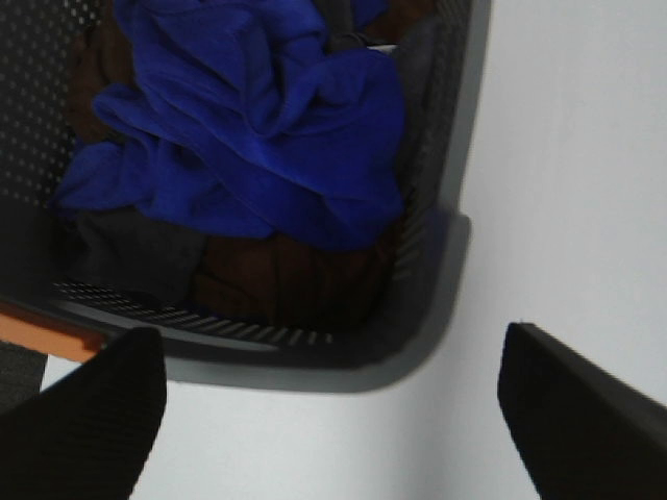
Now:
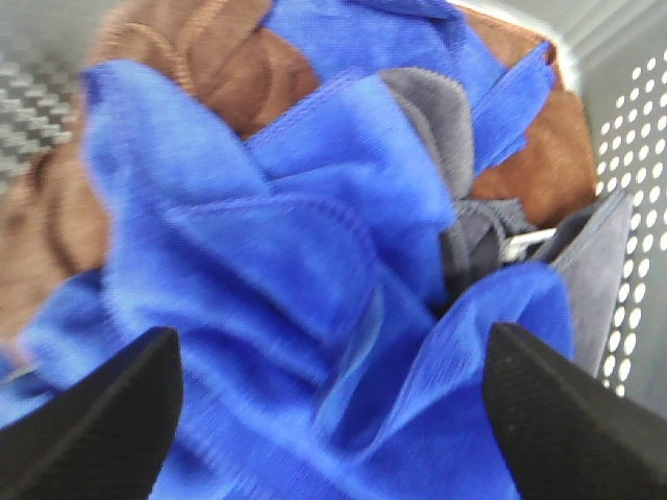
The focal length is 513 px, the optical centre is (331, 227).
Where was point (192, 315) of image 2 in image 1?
[178, 77]
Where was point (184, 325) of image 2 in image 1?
[172, 85]
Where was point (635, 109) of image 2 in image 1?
out of view
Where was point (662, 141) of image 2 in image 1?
out of view
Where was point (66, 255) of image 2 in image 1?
[106, 76]
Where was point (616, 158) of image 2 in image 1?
[441, 4]
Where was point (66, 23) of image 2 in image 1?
out of view
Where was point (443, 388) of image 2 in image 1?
[307, 94]
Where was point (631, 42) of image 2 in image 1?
out of view
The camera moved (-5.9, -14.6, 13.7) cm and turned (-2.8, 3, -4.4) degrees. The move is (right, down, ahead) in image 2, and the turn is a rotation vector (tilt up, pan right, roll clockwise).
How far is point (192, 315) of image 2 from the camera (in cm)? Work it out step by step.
In image 1: (178, 77)
Lens distortion: small
With the camera's turn undone = (178, 77) rotated by (2.8, -3, 4.4) degrees = (159, 34)
Disparity in y = 34 - 315 = -281 px
Pixels from centre = 34 - 227 = -193 px
Depth = (focal length × move down - pixels from centre × move ahead) / disparity = (513 × (-14.6) - (-193) × 13.7) / (-281) = (-7489.8 - (-2644.1)) / (-281) = -4845.7 / (-281) = 17.2 cm
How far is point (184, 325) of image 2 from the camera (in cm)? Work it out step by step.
In image 1: (172, 85)
Lens distortion: small
With the camera's turn undone = (172, 85) rotated by (2.8, -3, 4.4) degrees = (152, 42)
Disparity in y = 42 - 325 = -283 px
Pixels from centre = 42 - 227 = -185 px
Depth = (focal length × move down - pixels from centre × move ahead) / disparity = (513 × (-14.6) - (-185) × 13.7) / (-283) = (-7489.8 - (-2534.5)) / (-283) = -4955.3 / (-283) = 17.5 cm
